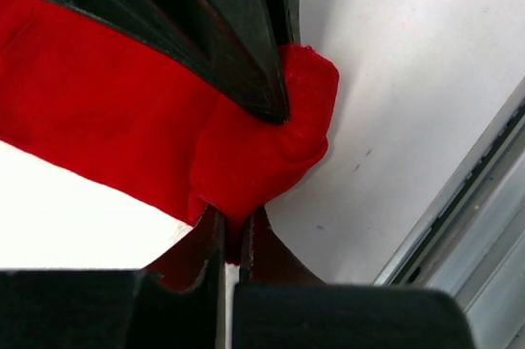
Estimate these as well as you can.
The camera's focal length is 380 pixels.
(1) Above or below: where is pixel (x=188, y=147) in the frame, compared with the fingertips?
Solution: Above
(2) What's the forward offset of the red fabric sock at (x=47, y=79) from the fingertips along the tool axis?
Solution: About 2.0 inches
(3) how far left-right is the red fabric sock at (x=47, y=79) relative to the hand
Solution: Left by 3.4 inches
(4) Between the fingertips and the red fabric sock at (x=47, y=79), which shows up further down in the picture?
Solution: The fingertips
